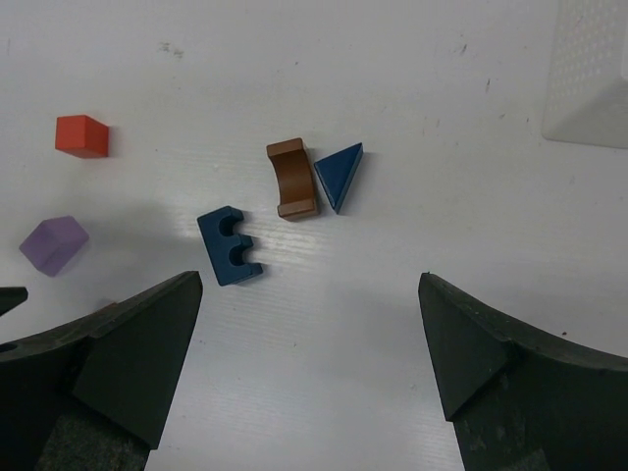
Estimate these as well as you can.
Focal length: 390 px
the pale purple block located at (57, 237) horizontal side vs hand = left
the blue notched block located at (226, 245) lateral side vs the fingertips = left
side shift to align with the red block located at (81, 136) (centimeters) = left by 20.2
gripper approach distance the red block located at (81, 136) (centimeters) = 19.1
fingertip plane to the blue triangular block located at (337, 169) (centimeters) = 14.7
